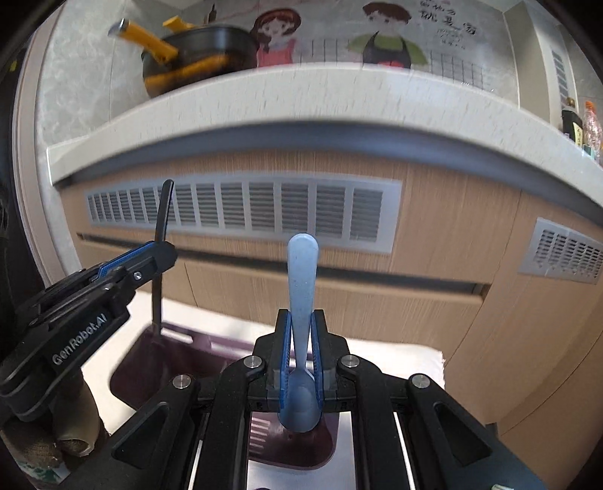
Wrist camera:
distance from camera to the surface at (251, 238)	275 millimetres
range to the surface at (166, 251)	140 millimetres
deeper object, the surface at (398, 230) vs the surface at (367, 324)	The surface at (367, 324)
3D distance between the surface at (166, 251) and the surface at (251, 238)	139 millimetres
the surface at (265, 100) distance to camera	173 millimetres
